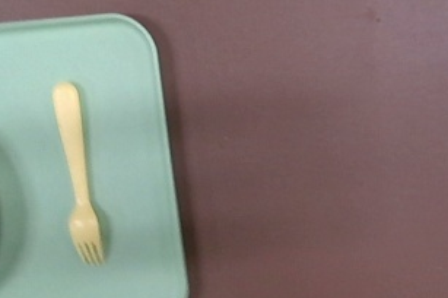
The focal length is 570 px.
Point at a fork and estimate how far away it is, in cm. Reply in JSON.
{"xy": [85, 222], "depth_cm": 48.3}
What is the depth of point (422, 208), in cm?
47.7
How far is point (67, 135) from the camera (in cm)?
46.7
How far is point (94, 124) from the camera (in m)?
0.468
